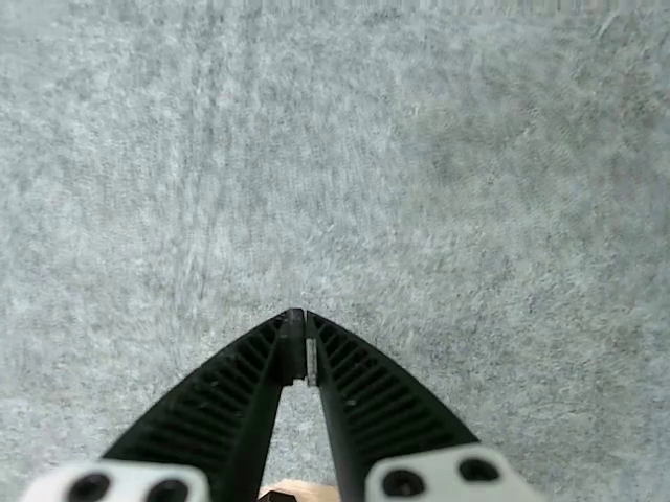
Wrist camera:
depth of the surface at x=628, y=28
16.1cm
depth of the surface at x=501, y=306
20.2cm
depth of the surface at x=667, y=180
18.1cm
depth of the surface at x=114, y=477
7.2cm
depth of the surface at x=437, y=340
20.8cm
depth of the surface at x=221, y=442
8.4cm
